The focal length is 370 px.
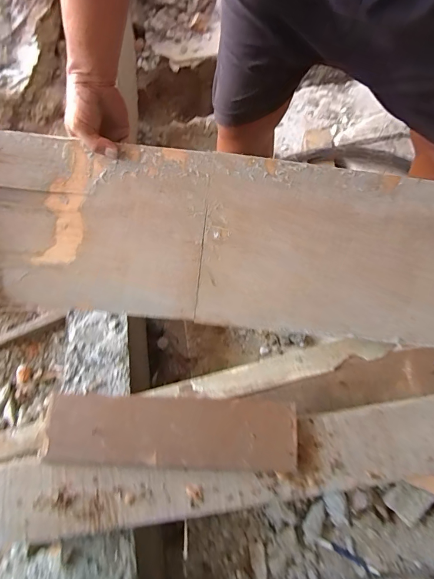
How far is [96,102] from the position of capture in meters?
0.460

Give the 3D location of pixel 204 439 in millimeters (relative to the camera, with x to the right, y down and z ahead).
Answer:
(-21, 253, 618)

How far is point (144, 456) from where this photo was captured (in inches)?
24.02

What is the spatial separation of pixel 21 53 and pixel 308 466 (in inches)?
67.46

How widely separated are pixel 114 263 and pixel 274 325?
0.839ft

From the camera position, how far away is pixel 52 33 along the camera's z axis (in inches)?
60.05

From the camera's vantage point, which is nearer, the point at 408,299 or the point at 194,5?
the point at 408,299

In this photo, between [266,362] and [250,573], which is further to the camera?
[250,573]

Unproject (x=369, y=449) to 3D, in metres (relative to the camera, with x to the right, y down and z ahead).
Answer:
(0.264, 0.279, 0.639)

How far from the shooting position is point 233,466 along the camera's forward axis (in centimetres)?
61.2

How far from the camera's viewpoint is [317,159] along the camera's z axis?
41.79 inches

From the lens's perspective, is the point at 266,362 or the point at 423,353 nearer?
the point at 266,362

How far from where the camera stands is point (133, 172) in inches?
19.70

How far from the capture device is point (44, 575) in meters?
0.869

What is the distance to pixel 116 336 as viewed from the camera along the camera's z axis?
0.771 meters

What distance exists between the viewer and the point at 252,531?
865 mm

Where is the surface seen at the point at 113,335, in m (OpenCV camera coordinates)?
(-0.219, 0.097, 0.773)

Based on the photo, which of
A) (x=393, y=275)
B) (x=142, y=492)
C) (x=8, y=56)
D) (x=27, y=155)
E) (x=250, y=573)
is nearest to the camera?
(x=27, y=155)

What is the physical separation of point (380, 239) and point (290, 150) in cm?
75.5

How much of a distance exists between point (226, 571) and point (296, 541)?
6.93 inches

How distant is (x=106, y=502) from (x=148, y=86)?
1386 millimetres

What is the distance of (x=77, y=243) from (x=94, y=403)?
0.970 feet

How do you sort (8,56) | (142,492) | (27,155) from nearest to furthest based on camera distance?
(27,155)
(142,492)
(8,56)
